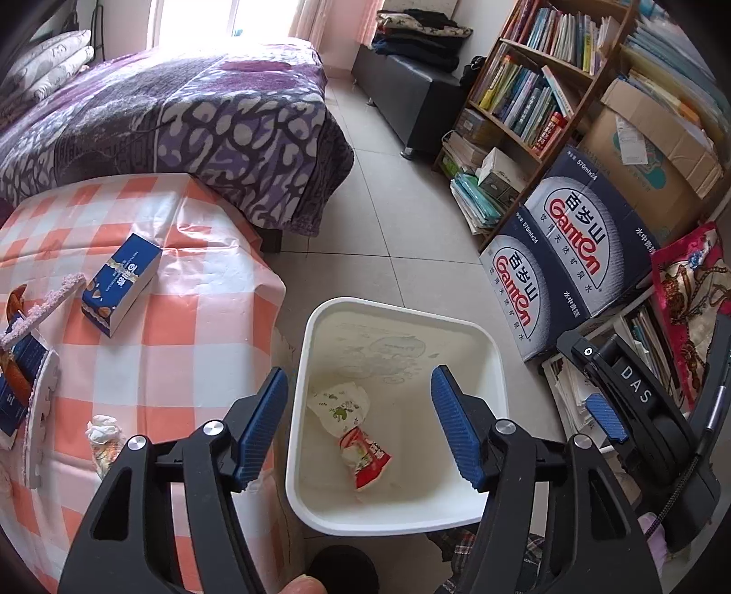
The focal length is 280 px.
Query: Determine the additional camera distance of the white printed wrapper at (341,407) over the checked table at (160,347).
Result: 0.241 metres
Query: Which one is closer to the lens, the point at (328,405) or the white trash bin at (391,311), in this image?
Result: The white trash bin at (391,311)
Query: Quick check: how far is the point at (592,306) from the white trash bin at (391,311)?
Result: 0.511 metres
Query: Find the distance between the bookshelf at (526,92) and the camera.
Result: 0.585 metres
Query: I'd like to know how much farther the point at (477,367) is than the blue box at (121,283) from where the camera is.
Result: 0.121 metres
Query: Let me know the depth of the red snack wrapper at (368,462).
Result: 0.389 metres
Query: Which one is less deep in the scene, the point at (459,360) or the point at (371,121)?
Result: The point at (459,360)
